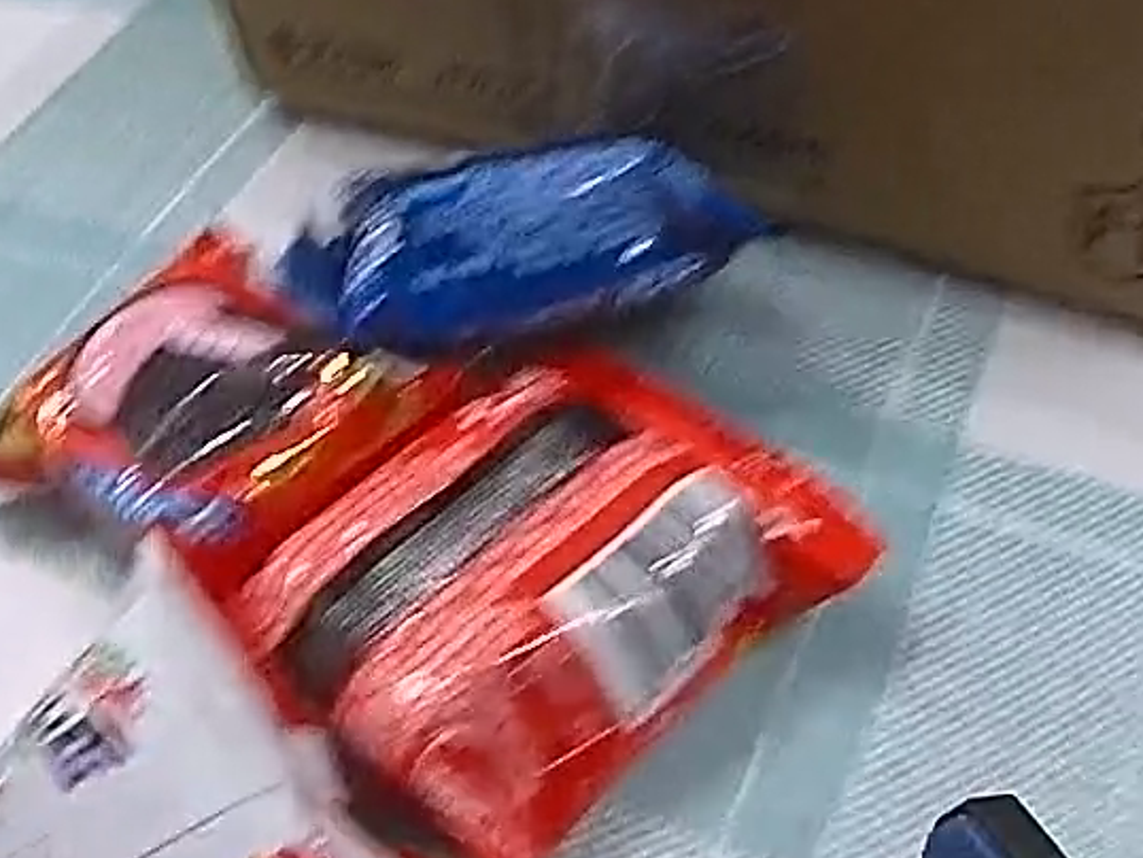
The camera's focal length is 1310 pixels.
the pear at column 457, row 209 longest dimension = can't see any pear
